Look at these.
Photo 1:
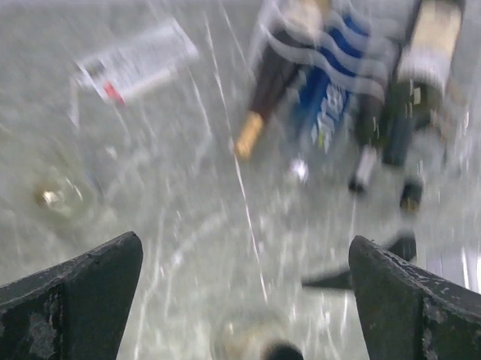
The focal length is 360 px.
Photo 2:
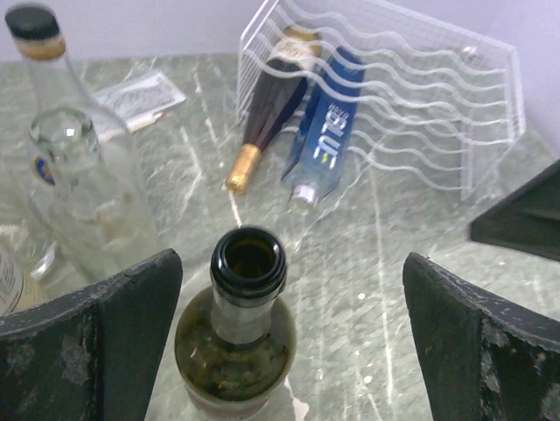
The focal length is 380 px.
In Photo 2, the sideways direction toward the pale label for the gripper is left.
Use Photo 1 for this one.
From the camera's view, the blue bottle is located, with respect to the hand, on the right.
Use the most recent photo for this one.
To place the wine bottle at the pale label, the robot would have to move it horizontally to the left in the image.
